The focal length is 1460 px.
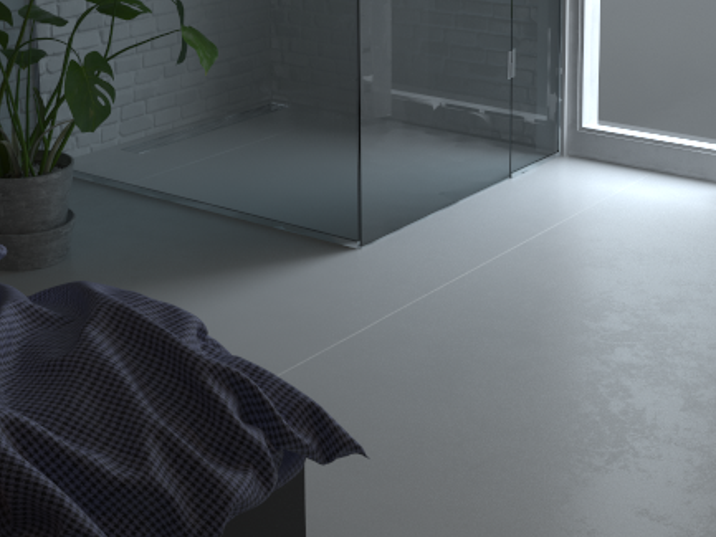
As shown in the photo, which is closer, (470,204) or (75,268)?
(75,268)

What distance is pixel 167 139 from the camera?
4.68 meters

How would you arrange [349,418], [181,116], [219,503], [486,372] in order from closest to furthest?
[219,503] → [349,418] → [486,372] → [181,116]

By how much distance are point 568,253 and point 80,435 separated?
2.47 m

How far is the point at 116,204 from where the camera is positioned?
473 cm

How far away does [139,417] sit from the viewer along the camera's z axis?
6.71 feet

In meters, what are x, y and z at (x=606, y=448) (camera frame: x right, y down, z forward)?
(0.52, 0.37, 3.18)

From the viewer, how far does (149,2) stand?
4561 mm

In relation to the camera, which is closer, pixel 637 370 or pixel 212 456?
pixel 212 456

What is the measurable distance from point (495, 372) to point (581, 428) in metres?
0.33

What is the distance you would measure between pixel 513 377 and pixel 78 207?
1.79 meters

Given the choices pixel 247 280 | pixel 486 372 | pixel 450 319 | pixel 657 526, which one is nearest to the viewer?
pixel 657 526

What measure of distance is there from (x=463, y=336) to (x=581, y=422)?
514 millimetres

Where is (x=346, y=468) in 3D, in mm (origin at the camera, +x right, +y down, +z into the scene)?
(-25, 401, 3105)

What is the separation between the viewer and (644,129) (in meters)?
5.05

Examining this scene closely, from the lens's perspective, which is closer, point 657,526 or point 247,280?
point 657,526

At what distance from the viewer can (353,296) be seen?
3974mm

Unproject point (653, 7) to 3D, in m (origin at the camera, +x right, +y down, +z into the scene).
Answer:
(1.00, -0.88, 4.88)

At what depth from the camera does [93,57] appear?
12.7 ft

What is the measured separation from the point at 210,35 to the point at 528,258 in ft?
3.86

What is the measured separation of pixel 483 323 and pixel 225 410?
69.3 inches

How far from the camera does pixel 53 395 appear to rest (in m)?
2.06

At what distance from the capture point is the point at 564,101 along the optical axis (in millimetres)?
5115
